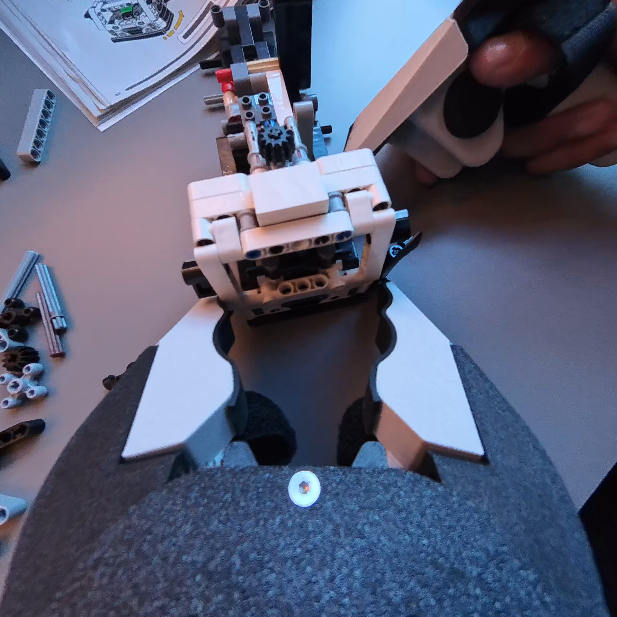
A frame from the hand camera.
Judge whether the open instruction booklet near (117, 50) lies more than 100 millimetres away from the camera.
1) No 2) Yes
2

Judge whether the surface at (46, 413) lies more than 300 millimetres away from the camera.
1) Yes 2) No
2

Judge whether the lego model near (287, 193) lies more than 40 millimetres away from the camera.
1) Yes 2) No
1

